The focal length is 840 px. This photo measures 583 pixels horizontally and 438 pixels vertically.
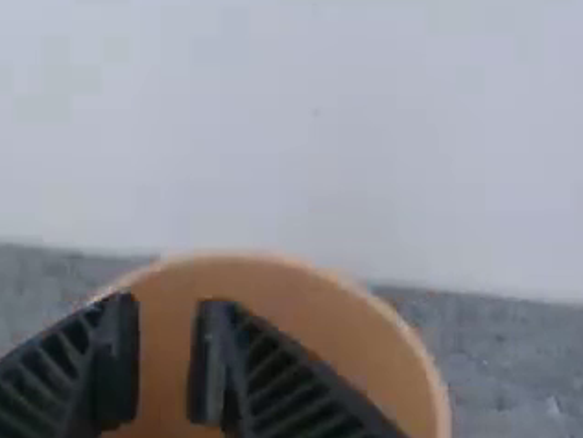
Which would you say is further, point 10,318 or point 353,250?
point 353,250

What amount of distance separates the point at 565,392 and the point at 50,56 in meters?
0.290

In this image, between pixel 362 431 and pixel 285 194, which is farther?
pixel 285 194

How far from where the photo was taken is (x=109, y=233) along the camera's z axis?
0.452m

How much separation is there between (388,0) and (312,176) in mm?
101

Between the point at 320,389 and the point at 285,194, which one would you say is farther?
the point at 285,194

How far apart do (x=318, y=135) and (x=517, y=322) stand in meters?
0.140

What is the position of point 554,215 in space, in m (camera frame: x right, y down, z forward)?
(0.137, -0.003, 0.468)

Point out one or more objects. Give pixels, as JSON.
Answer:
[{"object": "paper cups", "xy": [375, 348]}]

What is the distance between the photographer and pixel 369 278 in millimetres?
488

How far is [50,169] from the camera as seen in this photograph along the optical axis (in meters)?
0.423

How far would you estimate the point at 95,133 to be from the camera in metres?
0.413

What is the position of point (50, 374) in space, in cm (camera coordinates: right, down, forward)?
(-3.0, 2.0, 10.5)

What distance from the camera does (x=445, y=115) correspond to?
1.395 feet

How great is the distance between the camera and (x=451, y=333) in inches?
17.34

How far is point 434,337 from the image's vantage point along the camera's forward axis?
436mm

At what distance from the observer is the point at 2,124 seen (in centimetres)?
40.5

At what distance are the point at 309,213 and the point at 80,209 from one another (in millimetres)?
123
